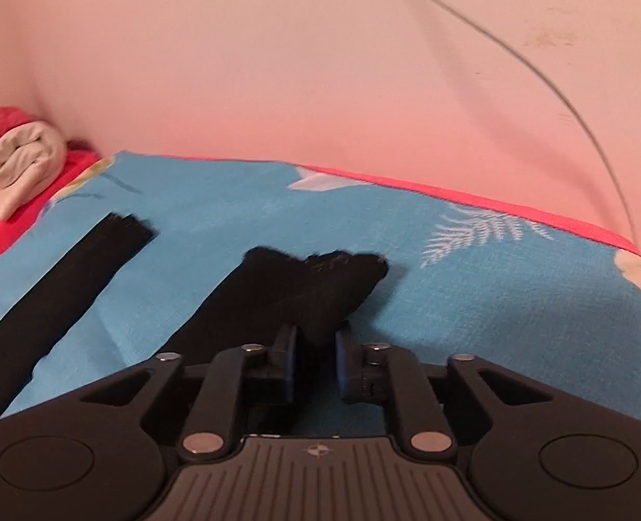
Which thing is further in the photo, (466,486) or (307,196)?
(307,196)

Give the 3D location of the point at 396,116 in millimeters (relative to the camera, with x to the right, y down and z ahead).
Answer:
(63, -118, 299)

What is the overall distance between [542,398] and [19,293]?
421 millimetres

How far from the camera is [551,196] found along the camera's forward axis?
0.254 m

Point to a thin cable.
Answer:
[564,99]

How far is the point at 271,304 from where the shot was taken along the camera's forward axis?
16.8 centimetres

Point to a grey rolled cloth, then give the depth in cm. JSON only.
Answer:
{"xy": [25, 169], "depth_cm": 72.6}

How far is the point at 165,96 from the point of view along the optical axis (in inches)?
19.85

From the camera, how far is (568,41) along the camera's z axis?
0.578ft

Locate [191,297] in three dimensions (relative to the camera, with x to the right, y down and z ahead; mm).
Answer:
(-80, 23, 231)

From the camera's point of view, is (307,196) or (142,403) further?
(307,196)

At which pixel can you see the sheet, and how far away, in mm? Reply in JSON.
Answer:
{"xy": [489, 304], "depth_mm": 169}

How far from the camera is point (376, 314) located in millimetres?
186

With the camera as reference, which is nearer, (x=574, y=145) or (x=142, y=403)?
(x=142, y=403)

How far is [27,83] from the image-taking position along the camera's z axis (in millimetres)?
1068

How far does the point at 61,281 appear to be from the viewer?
0.282m

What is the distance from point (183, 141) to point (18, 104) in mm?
1187

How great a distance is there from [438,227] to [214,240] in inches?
6.04

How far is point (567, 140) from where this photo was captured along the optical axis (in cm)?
22.1

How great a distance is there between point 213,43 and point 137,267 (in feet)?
0.872
